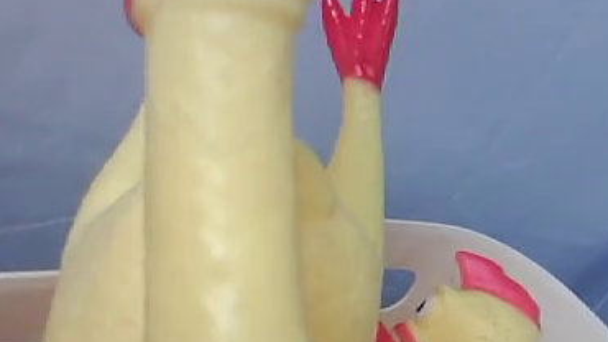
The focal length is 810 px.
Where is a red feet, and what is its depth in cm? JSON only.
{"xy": [359, 35], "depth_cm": 27.6}
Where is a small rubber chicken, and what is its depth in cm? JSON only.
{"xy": [475, 331], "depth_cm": 32.2}
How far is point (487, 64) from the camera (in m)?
0.563
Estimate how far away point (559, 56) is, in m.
0.585
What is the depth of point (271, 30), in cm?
13.5
